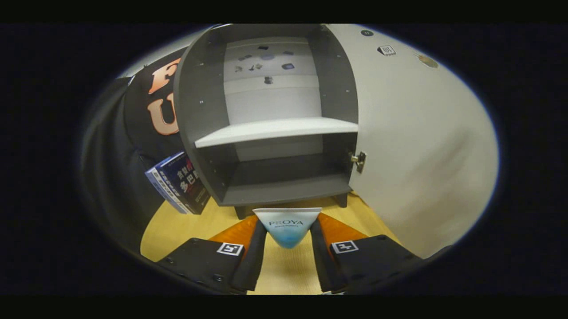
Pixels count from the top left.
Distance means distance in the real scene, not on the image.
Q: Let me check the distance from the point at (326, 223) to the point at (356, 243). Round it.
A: 5 cm
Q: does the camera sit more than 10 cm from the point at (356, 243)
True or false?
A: false
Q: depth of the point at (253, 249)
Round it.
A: 8 cm
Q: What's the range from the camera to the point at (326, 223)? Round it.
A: 11 cm
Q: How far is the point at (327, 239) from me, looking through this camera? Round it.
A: 9 cm
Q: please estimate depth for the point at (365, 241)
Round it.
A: 7 cm
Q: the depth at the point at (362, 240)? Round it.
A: 7 cm
